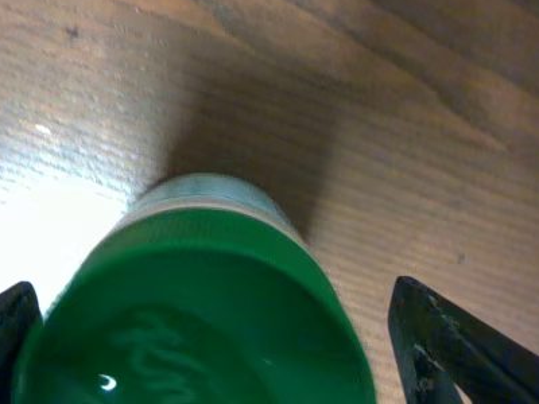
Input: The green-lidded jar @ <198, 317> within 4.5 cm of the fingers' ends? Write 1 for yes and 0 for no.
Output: 1
